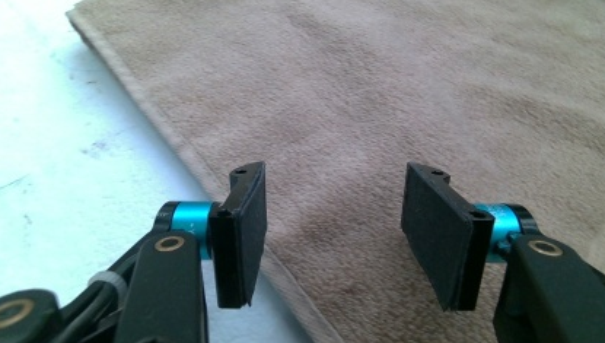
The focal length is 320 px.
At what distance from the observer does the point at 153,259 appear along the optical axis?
0.06m

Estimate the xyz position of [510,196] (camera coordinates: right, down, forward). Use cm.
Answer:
(8.1, 1.0, 12.2)

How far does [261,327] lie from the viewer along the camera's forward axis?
107 millimetres

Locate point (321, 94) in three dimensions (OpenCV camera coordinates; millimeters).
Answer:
(10, -40, 165)

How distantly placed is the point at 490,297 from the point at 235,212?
8.0 centimetres

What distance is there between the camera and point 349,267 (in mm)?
95

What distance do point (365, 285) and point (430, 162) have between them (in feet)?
0.21

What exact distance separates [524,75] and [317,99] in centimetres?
12.5

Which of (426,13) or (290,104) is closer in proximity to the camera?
(290,104)

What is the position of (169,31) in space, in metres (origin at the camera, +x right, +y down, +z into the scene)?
(-0.081, -0.086, 0.194)

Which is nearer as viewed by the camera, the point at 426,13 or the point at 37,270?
the point at 37,270

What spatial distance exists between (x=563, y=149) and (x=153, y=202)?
0.19 meters

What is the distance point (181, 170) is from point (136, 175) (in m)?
0.02

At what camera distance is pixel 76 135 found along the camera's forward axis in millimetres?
159

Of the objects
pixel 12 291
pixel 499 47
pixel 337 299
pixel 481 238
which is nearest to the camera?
pixel 481 238

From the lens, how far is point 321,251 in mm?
98

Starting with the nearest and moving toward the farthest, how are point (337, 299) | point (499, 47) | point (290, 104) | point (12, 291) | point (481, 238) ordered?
point (481, 238), point (337, 299), point (12, 291), point (290, 104), point (499, 47)

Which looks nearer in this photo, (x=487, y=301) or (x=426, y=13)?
(x=487, y=301)

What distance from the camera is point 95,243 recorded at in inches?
4.89

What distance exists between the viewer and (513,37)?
0.20m

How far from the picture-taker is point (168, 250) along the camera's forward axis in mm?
64

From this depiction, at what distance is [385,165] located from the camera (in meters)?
0.13

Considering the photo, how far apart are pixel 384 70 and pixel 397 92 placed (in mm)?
18
